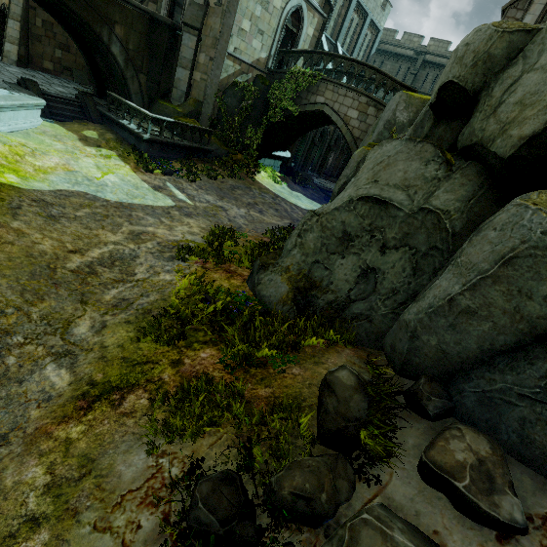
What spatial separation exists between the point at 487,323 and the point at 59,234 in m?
8.77

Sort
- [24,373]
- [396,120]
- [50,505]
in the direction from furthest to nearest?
[396,120] → [24,373] → [50,505]

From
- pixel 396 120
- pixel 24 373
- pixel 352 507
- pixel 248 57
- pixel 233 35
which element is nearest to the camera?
pixel 352 507

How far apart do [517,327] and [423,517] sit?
6.91ft

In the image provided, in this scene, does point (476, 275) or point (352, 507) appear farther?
point (476, 275)

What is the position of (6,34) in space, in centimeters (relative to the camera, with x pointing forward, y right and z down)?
(1709, -1467, -1318)

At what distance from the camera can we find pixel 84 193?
32.3ft

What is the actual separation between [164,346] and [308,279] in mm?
3215

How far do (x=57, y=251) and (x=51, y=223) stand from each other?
1117 mm

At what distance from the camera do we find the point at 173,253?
342 inches

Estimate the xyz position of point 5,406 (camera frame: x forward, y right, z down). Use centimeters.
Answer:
(446, -363, 179)

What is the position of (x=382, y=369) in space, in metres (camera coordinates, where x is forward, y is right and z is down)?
(3.54, 1.24, 1.07)

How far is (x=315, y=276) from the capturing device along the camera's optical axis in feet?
22.6

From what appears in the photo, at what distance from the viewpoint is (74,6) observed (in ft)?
41.5

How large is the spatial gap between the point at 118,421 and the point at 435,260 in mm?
5337

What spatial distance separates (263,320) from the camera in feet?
19.1

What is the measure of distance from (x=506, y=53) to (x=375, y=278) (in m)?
4.21

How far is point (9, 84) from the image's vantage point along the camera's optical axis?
1323 centimetres

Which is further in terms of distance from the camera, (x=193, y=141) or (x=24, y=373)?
(x=193, y=141)

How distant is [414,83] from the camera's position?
106ft

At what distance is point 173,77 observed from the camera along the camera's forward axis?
17.2 meters

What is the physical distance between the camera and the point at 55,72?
19583 mm

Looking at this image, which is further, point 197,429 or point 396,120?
point 396,120
